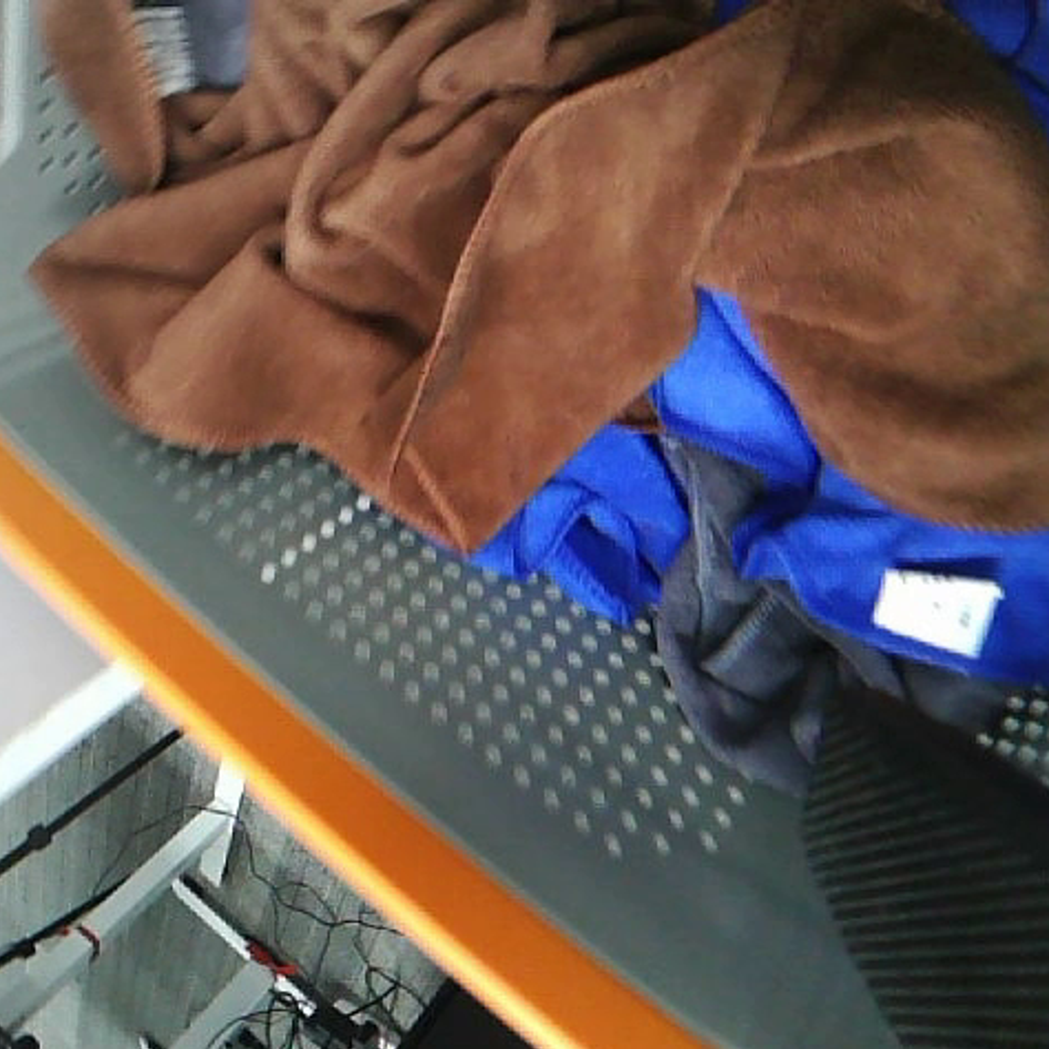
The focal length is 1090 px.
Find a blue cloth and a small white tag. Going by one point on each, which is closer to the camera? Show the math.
Blue cloth: pixel (735, 443), depth ≈ 32.5 cm
Small white tag: pixel (937, 609), depth ≈ 29.3 cm
Depths: 29.3 < 32.5
Closer to the camera: small white tag
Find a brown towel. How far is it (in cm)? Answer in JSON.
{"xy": [561, 242], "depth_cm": 29.5}
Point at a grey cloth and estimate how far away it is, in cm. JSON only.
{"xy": [735, 645], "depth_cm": 34.8}
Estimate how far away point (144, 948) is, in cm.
292.3
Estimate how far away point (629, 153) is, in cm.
26.9
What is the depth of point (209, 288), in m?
0.34
